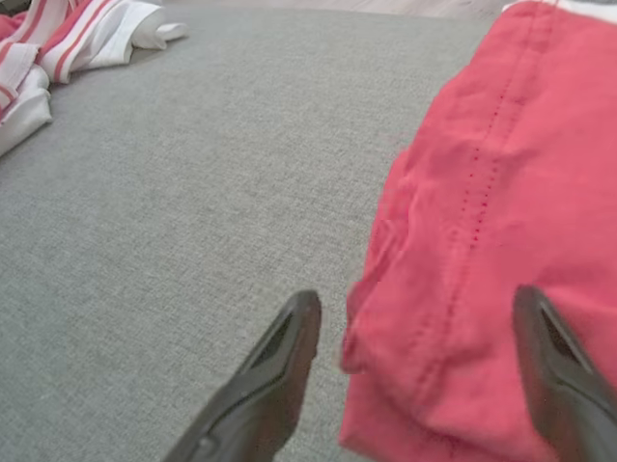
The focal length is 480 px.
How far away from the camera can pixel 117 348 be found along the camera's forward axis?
6.81 inches

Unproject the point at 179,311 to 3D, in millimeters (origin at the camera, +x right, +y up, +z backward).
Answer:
(-44, -28, -175)

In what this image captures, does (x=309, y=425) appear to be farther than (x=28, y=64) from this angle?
No

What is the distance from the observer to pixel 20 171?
28.5 cm

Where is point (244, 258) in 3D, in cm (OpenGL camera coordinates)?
(-2.2, -1.1, -18.2)

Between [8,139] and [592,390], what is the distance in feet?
1.054

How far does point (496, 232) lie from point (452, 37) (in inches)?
8.61

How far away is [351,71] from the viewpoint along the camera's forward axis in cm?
27.4

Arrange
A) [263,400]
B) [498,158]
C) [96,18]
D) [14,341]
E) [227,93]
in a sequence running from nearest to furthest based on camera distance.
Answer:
[263,400]
[498,158]
[14,341]
[227,93]
[96,18]

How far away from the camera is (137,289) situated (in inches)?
7.45

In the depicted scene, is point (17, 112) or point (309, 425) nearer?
point (309, 425)

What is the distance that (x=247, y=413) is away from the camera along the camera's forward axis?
7.8 centimetres

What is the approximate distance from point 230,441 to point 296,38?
1.011 ft

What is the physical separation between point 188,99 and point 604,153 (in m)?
0.240

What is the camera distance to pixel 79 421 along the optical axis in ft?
0.519

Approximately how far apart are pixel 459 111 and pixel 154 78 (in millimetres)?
255

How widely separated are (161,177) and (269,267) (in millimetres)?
91

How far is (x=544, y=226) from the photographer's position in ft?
0.335

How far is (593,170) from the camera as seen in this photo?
0.104 meters

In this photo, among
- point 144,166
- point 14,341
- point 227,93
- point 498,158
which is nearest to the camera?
point 498,158

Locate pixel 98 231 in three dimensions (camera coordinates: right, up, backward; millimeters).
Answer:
(-86, -1, -223)

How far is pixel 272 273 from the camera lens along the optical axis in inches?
6.79

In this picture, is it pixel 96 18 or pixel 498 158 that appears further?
pixel 96 18
